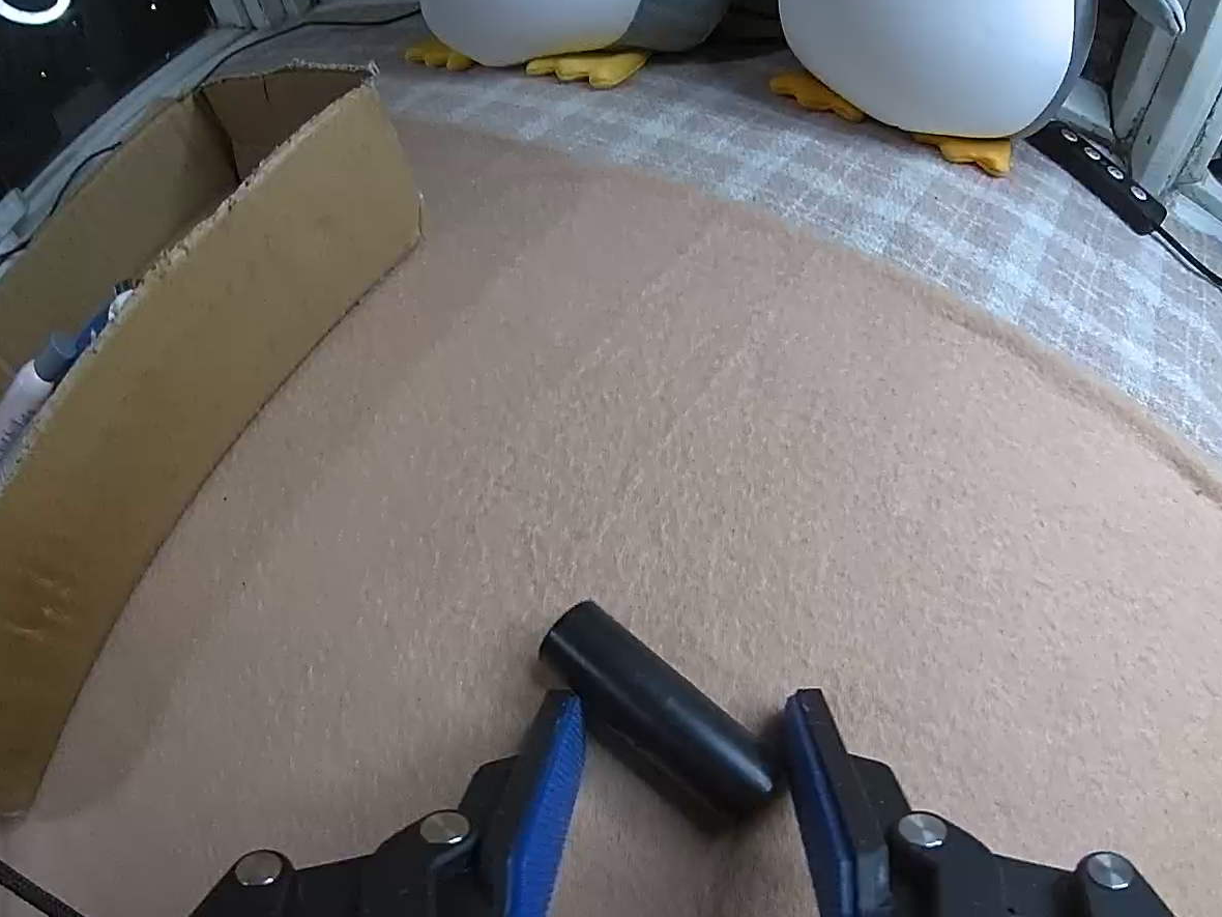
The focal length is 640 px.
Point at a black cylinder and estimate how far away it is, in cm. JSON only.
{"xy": [664, 727], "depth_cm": 11.6}
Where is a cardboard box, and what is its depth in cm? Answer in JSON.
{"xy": [261, 199], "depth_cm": 11.9}
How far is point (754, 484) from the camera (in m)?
0.15
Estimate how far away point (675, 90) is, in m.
0.23
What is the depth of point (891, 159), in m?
0.20
